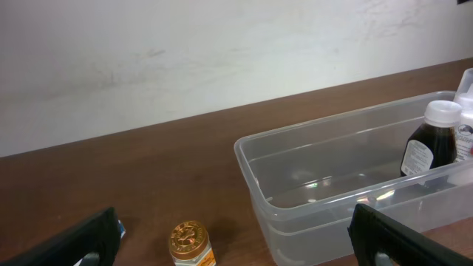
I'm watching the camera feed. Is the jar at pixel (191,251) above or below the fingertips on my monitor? below
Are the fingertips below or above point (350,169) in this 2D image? below
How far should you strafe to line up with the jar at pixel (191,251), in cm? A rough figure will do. left 4 cm
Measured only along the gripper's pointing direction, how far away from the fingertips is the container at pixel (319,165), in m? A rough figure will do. about 0.22 m
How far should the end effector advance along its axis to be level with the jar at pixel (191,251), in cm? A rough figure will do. about 8 cm
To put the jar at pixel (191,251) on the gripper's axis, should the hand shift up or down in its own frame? down
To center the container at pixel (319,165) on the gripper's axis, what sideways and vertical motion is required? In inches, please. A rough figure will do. right 5 in, down 5 in
